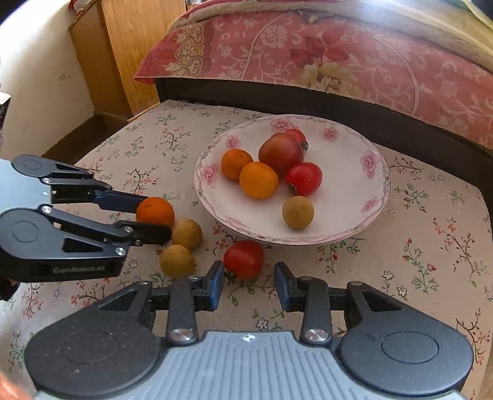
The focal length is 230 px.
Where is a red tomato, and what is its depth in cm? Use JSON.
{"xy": [243, 259], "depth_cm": 14.0}
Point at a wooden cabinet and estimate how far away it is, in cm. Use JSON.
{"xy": [123, 52], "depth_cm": 55.1}
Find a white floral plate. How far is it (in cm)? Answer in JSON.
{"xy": [379, 197], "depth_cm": 16.7}
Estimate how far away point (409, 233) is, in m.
0.173
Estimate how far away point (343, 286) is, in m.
0.155
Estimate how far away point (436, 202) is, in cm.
18.6
